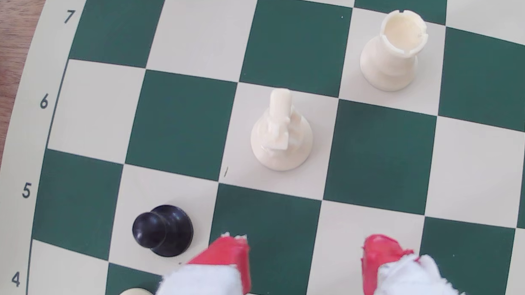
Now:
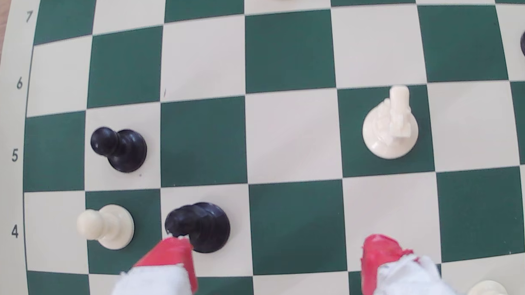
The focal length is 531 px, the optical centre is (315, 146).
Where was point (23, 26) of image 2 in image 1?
[60, 27]
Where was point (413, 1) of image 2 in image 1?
[522, 129]
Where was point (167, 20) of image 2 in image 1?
[243, 78]
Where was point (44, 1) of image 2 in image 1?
[91, 1]
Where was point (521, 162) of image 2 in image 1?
out of view
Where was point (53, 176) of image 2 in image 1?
[70, 231]
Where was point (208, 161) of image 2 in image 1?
[265, 265]
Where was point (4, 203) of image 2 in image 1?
[6, 242]
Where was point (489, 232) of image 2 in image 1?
out of view
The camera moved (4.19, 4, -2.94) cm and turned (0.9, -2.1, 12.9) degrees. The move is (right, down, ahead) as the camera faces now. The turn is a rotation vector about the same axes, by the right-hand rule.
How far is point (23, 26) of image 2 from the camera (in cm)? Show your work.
Same point in image 1: (60, 27)
Lens distortion: too large to triangulate
Depth by eye: about 22.5 cm
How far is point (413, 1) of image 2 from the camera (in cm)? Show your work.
Same point in image 1: (522, 129)
Lens distortion: too large to triangulate
Depth by eye: about 21.7 cm
